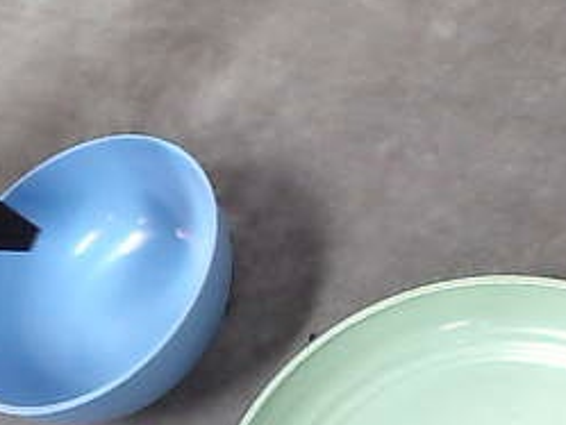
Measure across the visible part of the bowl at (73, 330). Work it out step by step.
True span ≈ 12.8 cm
Edge pixels: (4, 412), (187, 154)
Apparent span = √((187 - 4)² + (412 - 154)²) = 316 px
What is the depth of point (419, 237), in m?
0.424
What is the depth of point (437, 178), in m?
0.436
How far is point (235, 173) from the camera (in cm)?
49.1
